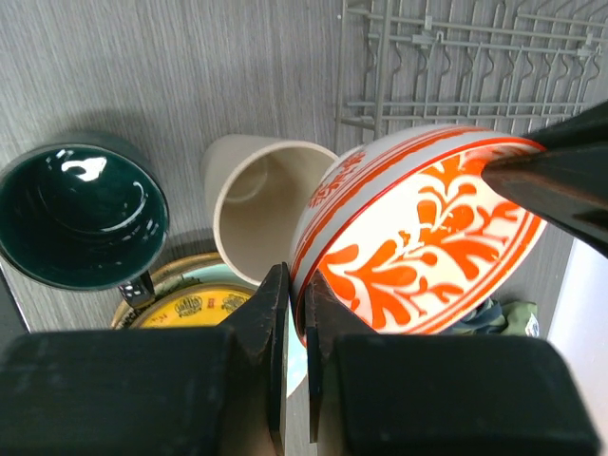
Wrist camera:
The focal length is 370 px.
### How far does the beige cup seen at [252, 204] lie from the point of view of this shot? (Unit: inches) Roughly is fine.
Close to 13 inches.

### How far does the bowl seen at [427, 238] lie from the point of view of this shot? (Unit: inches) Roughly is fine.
Close to 7 inches.

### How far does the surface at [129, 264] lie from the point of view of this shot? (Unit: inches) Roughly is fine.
Close to 9 inches.

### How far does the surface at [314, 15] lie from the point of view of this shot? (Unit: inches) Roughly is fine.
Close to 12 inches.

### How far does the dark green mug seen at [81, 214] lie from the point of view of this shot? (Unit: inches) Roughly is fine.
Close to 11 inches.

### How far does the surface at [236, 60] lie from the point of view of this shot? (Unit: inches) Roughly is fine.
Close to 11 inches.

